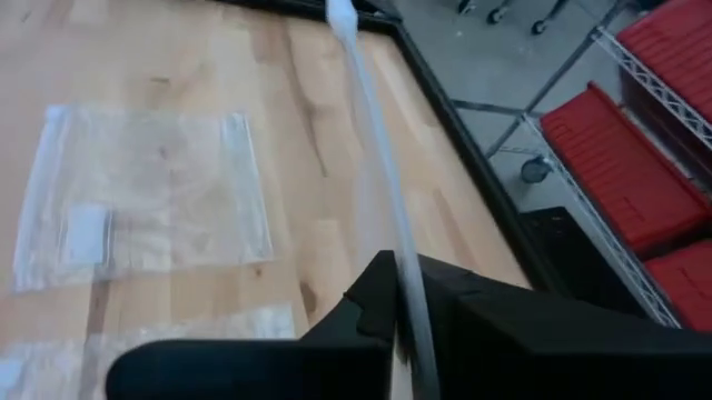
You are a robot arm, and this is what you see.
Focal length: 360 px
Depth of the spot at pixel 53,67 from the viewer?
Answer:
Roughly 312 millimetres from the viewpoint.
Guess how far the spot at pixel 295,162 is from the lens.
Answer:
Roughly 341 millimetres.
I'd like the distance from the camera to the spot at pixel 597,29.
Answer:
1046 millimetres or so.
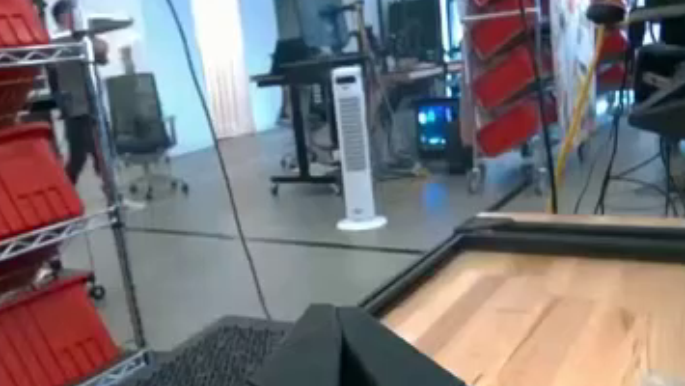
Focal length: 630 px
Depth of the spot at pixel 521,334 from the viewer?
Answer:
Roughly 534 millimetres from the viewpoint.
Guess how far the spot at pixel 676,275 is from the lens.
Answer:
Roughly 610 millimetres.
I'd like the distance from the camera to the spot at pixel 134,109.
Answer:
3995 millimetres or so.
